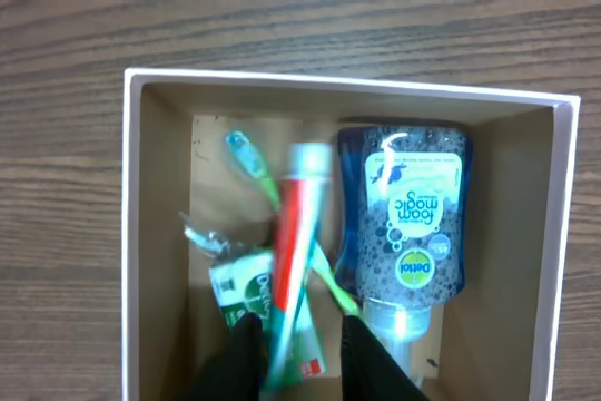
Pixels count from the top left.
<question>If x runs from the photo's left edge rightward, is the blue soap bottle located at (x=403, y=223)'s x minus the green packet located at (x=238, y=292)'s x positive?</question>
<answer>yes</answer>
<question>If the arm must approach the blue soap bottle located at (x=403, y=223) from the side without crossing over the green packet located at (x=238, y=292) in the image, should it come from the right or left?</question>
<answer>right</answer>
